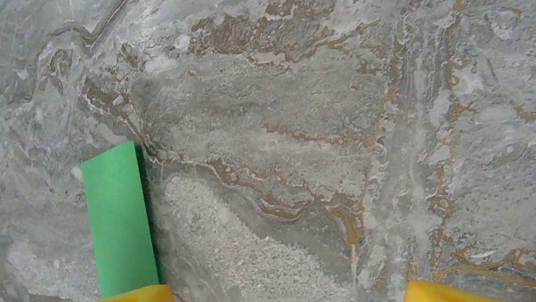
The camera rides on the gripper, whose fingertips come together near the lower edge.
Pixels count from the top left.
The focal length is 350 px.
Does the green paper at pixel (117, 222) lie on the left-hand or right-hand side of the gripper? left
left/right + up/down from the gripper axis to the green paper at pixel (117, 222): left by 5.9 inches, down by 4.0 inches
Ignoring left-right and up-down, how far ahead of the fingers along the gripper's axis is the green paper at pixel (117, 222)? 7.4 inches
